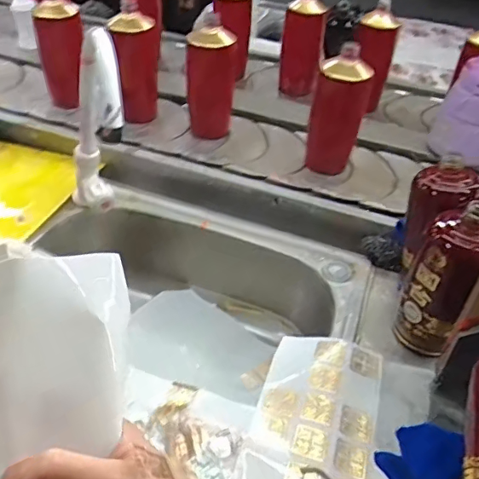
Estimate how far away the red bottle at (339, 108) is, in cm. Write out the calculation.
Endpoints: (353, 41), (323, 174)
Real size ≈ 21.3 cm
Apparent size = sqrt((353 - 323)^2 + (174 - 41)^2) = 136 px
Focal length ≈ 500 px
Distance = focal length * real size / apparent size = 500 * 21.3 / 136 = 78.3 cm
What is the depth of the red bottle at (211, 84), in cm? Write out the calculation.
Endpoints: (214, 12), (208, 139)
Real size ≈ 21.9 cm
Apparent size = sqrt((214 - 208)^2 + (139 - 12)^2) = 127 px
Distance = focal length * real size / apparent size = 500 * 21.9 / 127 = 86.2 cm
